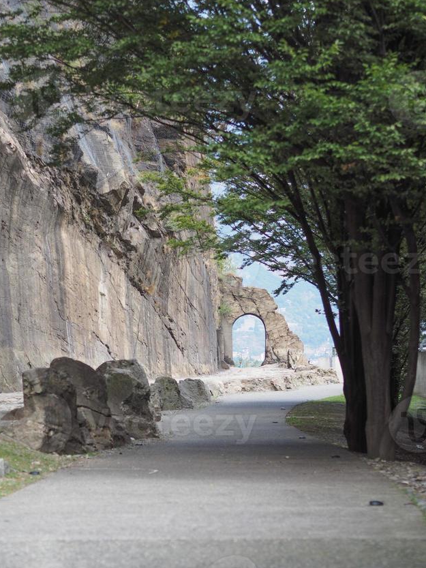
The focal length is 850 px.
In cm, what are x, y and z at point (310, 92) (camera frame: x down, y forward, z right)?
(-217, 959, 110)

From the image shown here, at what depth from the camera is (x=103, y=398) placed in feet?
43.7

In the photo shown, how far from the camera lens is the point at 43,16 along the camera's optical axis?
2803 cm

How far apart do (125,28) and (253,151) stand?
9.72 feet

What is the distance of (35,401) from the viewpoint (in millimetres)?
11656

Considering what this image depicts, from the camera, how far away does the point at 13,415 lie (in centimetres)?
1238

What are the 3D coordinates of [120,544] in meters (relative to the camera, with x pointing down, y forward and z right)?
(1.72, 5.61, -0.61)

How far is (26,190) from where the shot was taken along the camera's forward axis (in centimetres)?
2547

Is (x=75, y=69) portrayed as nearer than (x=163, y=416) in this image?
Yes

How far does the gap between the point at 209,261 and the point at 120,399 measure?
4130 centimetres

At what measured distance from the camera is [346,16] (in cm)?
1023

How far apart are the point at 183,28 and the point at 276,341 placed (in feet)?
214

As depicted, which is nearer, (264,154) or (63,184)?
(264,154)

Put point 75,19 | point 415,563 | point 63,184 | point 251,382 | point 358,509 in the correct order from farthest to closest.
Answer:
point 251,382, point 63,184, point 75,19, point 358,509, point 415,563

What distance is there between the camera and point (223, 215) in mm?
17613

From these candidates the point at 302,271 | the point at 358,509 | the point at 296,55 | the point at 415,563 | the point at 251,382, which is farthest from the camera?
the point at 251,382

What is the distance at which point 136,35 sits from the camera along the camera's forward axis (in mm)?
11271

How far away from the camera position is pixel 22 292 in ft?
81.4

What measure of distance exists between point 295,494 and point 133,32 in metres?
6.85

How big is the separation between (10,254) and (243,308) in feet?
171

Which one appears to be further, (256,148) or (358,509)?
(256,148)

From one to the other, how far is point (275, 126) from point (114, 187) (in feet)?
77.5

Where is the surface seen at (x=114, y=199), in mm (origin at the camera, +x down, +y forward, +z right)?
(-3356, 33546, -3897)
